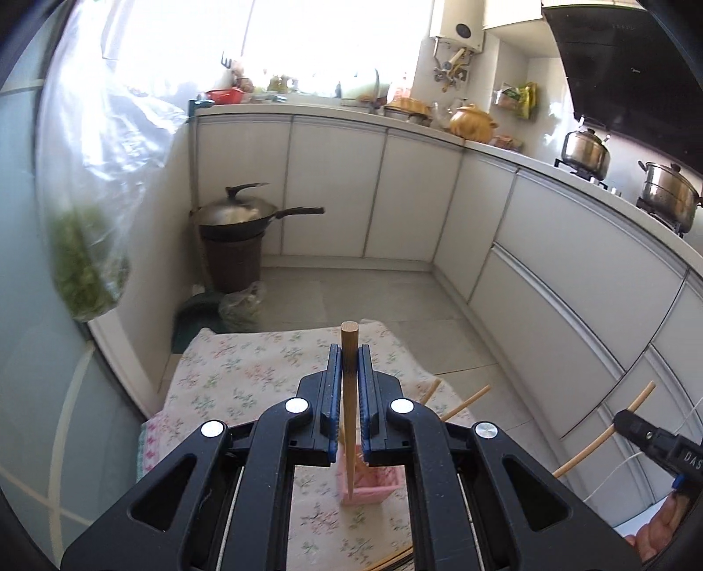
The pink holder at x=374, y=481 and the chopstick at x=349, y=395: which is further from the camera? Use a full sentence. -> Seen from the camera, of the pink holder at x=374, y=481 and the chopstick at x=349, y=395 the further one is the pink holder.
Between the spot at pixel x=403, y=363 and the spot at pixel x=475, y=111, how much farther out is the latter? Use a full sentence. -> The extra depth of the spot at pixel x=475, y=111 over the spot at pixel x=403, y=363 is 40.1 cm.
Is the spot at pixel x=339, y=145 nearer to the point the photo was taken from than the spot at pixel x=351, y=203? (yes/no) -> Yes.
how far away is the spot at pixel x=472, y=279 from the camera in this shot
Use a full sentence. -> Relative to the camera, the spot at pixel x=472, y=279 sits at a depth of 112.3 cm.
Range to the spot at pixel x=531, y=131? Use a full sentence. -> The camera depth at the spot at pixel x=531, y=131 is 116.6 cm.
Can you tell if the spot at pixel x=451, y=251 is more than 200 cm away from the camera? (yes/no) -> No.
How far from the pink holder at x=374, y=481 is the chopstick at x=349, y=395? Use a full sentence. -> The pink holder at x=374, y=481 lies at a distance from the chopstick at x=349, y=395 of about 31.1 cm.
